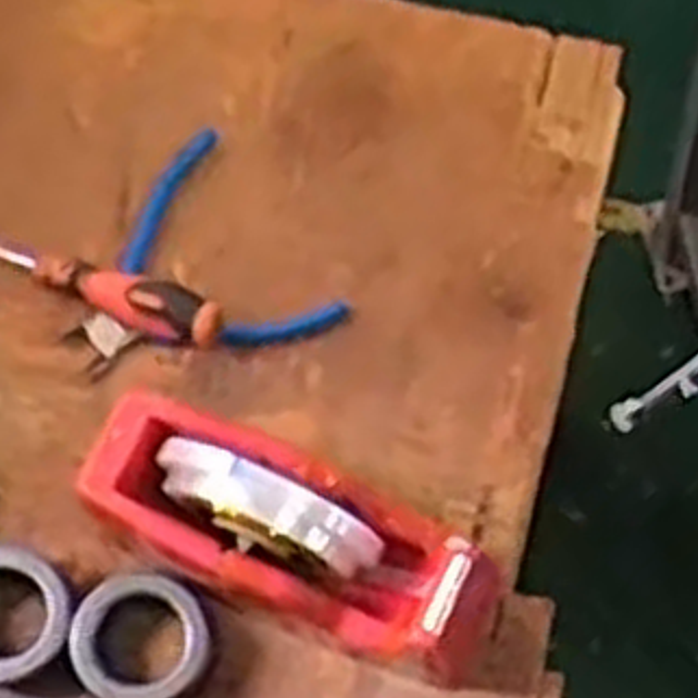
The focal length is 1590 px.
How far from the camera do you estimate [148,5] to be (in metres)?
0.906

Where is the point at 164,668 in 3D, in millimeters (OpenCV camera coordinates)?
(-93, 162, 806)

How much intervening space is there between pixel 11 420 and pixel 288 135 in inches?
8.45

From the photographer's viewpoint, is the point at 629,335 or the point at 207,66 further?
the point at 629,335

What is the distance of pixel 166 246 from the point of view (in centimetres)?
89.0

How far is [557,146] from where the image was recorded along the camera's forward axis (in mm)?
887

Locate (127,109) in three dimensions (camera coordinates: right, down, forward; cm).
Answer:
(-12.1, -13.0, 90.0)

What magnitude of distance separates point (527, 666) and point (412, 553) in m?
0.089

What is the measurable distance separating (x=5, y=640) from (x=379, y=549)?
0.691 ft

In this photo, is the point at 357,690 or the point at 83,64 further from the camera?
the point at 83,64

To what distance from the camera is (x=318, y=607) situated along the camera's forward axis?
0.751 metres

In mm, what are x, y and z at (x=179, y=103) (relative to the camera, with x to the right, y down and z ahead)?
(-92, -134, 898)

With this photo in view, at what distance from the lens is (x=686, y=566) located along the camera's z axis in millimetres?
1453

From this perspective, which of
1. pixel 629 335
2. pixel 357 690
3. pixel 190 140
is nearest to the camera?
pixel 357 690

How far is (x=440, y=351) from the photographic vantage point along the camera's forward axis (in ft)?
2.777

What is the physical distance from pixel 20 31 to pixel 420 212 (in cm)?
24.5

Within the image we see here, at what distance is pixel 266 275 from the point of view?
2.891 feet

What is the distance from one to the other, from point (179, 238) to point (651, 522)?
0.712 metres

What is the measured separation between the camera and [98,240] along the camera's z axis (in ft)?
2.869

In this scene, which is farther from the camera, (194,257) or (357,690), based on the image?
(194,257)

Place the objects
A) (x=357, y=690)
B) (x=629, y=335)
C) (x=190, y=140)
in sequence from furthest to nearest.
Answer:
(x=629, y=335), (x=190, y=140), (x=357, y=690)

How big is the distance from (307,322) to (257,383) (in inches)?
1.65

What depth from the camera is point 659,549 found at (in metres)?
1.448
